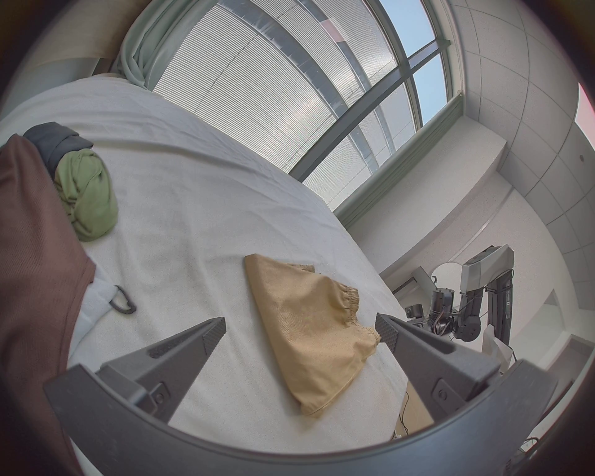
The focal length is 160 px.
- Which of the surface at (340, 341) and the surface at (357, 236) is the camera farther from?
- The farther one is the surface at (357, 236).
- Tell me the distance between the camera and the surface at (196, 219). Measure in feet.
- Maybe 0.8 feet.
- Now determine: the surface at (397, 207) or the surface at (315, 368), which is farther from the camera?
- The surface at (397, 207) is deeper.
- Between the surface at (428, 203) and the surface at (340, 341), how far is it in feet?
- 7.2 feet or so.
